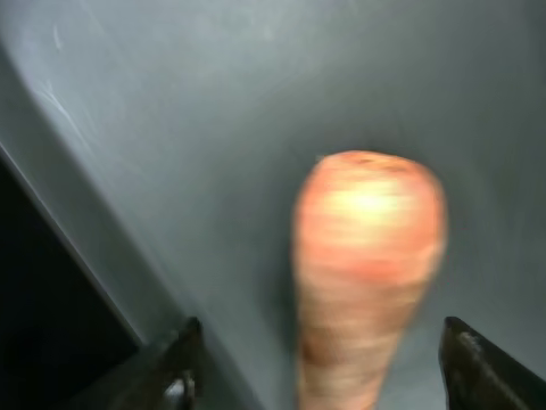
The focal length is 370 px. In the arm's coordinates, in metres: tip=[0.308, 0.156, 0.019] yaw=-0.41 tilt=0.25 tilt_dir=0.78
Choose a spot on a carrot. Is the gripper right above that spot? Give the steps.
Carrot: pixel (371, 221)
Going straight down, the gripper lands at: (321, 336)
Offset right in the picture ≈ 0.012 m
Offset up in the picture ≈ 0.031 m
Picture right, in the arm's axes = (cos(yaw), sin(yaw)) = (cos(-0.41), sin(-0.41)) = (0.917, -0.399)
Picture up, in the arm's axes = (-sin(yaw), cos(yaw)) = (0.399, 0.917)
Move = offset right × picture right + offset up × picture up = 0.012 × (0.917, -0.399) + 0.031 × (0.399, 0.917) = (0.023, 0.024) m
New position = tip + move = (0.308, 0.156) + (0.023, 0.024) = (0.331, 0.180) m
Distance to move = √(0.023² + 0.024²) = 0.033 m
Lined up (within 0.02 m)? 0.033 ≥ 0.02, so no
